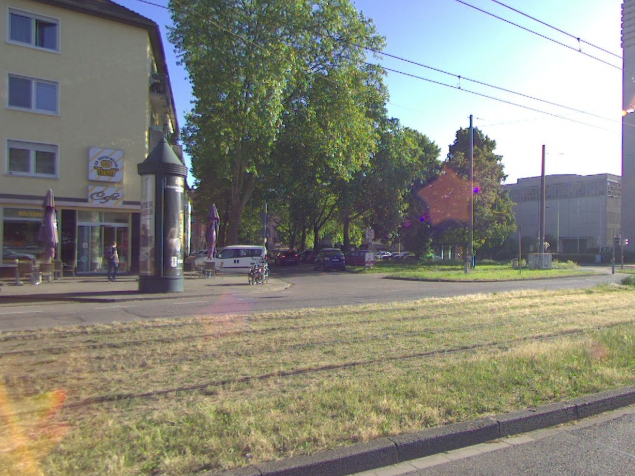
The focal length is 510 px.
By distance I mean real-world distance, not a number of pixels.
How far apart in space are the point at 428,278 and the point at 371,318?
1573 centimetres

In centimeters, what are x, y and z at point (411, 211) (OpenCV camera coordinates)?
(1034, -280, 5464)

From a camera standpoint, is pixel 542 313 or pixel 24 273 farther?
pixel 24 273

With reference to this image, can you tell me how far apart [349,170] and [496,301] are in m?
33.1

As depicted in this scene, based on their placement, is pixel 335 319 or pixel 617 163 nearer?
pixel 335 319

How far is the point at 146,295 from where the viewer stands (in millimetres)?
15321

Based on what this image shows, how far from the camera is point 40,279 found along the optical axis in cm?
1983

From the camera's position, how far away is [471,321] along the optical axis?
29.1 ft

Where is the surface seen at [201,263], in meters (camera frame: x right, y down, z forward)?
(-5.85, 1.25, 26.77)

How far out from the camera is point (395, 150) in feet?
176

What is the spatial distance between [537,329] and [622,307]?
168 inches

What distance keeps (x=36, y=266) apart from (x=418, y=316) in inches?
679

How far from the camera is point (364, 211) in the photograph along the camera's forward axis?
5813 cm

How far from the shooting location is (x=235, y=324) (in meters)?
8.49

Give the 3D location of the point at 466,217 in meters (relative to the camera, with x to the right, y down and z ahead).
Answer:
(12.06, -1.55, 40.16)

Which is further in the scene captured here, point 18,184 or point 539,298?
point 18,184

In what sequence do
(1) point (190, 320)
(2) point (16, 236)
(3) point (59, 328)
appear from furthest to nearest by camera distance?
(2) point (16, 236) → (1) point (190, 320) → (3) point (59, 328)

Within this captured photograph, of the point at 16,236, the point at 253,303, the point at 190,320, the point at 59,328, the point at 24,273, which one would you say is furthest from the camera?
the point at 16,236

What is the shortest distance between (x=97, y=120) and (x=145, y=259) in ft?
36.1

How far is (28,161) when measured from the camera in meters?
24.7

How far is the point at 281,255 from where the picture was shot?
51.8m

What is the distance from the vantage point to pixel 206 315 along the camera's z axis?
9.56 m

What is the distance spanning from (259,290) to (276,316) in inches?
303
